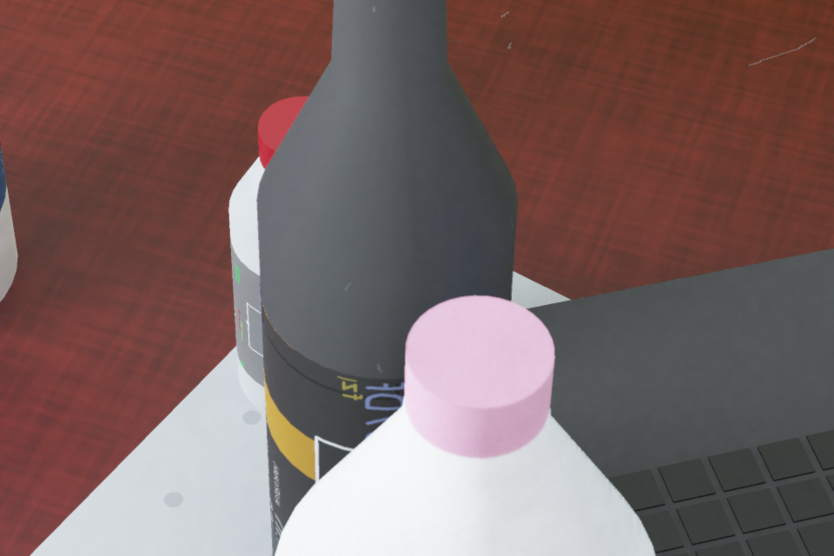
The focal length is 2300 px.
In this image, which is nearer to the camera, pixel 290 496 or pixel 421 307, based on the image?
pixel 421 307

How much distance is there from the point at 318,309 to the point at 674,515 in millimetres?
209

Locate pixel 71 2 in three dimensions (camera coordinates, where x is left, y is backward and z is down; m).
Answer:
(0.152, -1.011, -0.121)

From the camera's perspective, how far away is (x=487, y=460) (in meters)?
0.465

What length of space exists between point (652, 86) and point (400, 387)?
1.133 ft

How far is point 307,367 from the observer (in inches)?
26.64

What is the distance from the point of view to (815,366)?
2.817ft

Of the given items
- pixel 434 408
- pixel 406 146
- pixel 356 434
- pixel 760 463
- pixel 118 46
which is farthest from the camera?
pixel 118 46

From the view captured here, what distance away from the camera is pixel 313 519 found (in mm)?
510

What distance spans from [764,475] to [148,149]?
293 millimetres

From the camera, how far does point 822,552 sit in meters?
0.799

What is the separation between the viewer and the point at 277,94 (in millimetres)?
973

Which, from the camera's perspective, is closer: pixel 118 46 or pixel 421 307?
pixel 421 307

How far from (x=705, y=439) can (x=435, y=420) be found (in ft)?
1.272

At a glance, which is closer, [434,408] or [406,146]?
[434,408]

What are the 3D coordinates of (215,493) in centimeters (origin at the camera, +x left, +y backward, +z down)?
(7.3, -82.7, 7.8)

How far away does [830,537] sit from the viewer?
0.803 meters

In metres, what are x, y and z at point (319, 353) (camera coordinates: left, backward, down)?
(0.028, -0.669, 0.022)

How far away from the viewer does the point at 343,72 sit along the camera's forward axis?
2.032ft

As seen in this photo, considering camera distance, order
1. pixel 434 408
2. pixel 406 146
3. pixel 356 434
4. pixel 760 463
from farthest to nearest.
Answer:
pixel 760 463 → pixel 356 434 → pixel 406 146 → pixel 434 408

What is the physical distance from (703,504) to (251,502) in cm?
16.1

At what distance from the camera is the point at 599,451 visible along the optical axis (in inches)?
32.63

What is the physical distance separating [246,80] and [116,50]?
0.059 meters
